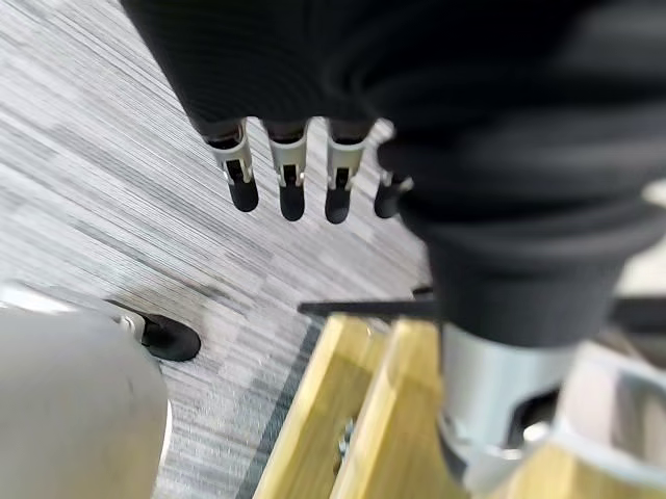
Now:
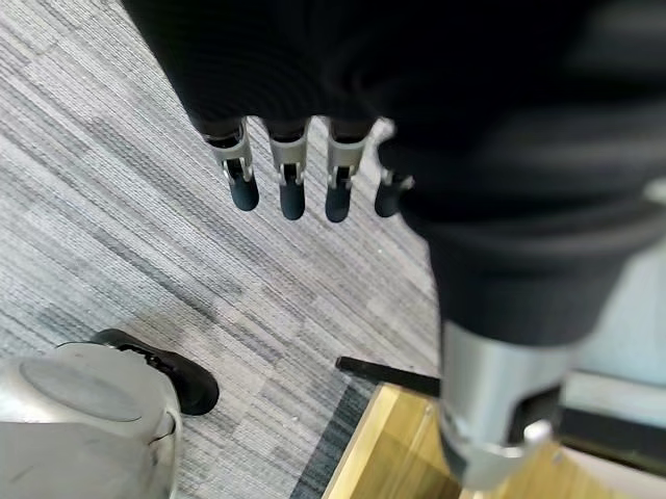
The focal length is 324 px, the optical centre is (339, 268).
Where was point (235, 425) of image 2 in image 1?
[219, 366]
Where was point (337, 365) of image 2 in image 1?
[298, 310]
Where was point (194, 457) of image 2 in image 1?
[189, 394]
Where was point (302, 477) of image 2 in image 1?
[279, 401]
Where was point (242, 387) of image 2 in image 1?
[221, 335]
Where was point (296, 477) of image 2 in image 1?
[274, 402]
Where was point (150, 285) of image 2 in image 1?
[132, 263]
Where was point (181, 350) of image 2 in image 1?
[164, 312]
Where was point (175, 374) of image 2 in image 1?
[162, 330]
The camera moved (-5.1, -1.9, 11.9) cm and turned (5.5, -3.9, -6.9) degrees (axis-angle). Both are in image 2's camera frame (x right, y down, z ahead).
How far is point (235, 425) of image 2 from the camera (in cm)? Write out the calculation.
In image 1: (219, 366)
Lens distortion: small
Corrected for the turn = (219, 366) rotated by (-5.5, 3.9, 6.9) degrees = (227, 384)
Disparity in y = 384 − 425 = -41 px
Pixels from centre = 384 − 268 = 116 px
Depth = (focal length × move down − pixels from centre × move ahead) ÷ disparity = (324 × (-1.9) − 116 × 11.9) ÷ (-41) = (-615.6 − 1380.4) ÷ (-41) = -1996 ÷ (-41) = 48.7 cm
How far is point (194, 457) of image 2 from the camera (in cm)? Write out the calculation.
In image 1: (189, 394)
Lens distortion: small
Corrected for the turn = (189, 394) rotated by (-5.5, 3.9, 6.9) degrees = (194, 408)
Disparity in y = 408 − 457 = -49 px
Pixels from centre = 408 − 268 = 140 px
Depth = (focal length × move down − pixels from centre × move ahead) ÷ disparity = (324 × (-1.9) − 140 × 11.9) ÷ (-49) = (-615.6 − 1666) ÷ (-49) = -2281.6 ÷ (-49) = 46.6 cm
